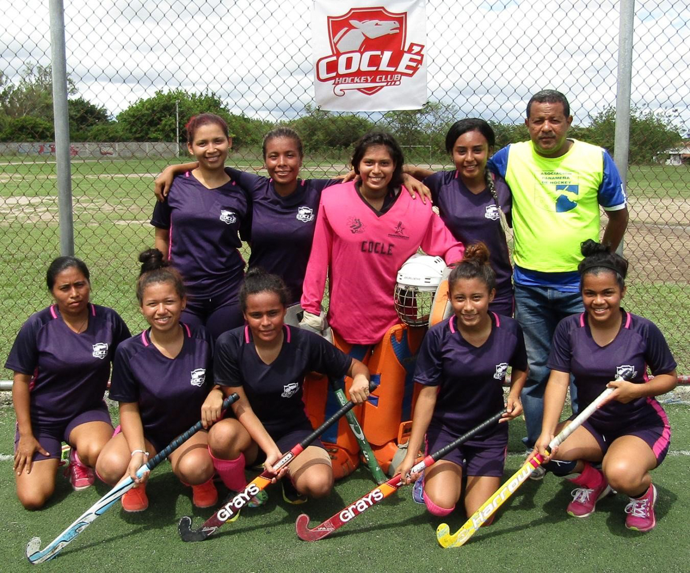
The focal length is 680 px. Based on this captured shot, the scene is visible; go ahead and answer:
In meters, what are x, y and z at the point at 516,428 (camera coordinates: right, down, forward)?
(1.03, 0.85, 4.05)

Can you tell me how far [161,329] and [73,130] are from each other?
5583 millimetres

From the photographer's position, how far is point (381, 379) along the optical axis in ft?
11.4

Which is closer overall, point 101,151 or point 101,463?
point 101,463

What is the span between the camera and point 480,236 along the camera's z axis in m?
3.41

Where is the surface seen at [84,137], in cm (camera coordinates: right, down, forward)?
(-298, -171, 772)

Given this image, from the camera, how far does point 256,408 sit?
10.4 feet

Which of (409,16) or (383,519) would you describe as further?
(409,16)

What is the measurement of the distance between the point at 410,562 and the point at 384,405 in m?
0.94

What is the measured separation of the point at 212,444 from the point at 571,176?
213cm

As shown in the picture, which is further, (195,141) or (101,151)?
(101,151)

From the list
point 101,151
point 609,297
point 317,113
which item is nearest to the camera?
point 609,297

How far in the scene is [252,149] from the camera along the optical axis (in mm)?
4887

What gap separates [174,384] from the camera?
313cm

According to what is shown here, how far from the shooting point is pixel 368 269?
3.33 meters

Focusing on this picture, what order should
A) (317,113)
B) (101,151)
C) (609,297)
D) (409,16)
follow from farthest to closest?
(101,151)
(317,113)
(409,16)
(609,297)

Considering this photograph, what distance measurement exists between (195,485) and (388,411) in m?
1.03

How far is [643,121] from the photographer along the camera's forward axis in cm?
644

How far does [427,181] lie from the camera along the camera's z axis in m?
3.60

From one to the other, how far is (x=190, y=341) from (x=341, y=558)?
121 centimetres

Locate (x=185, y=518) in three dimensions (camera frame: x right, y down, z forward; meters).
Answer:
(-0.69, 1.00, 2.91)

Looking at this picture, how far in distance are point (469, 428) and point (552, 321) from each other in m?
0.79

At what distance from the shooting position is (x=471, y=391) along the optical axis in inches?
123
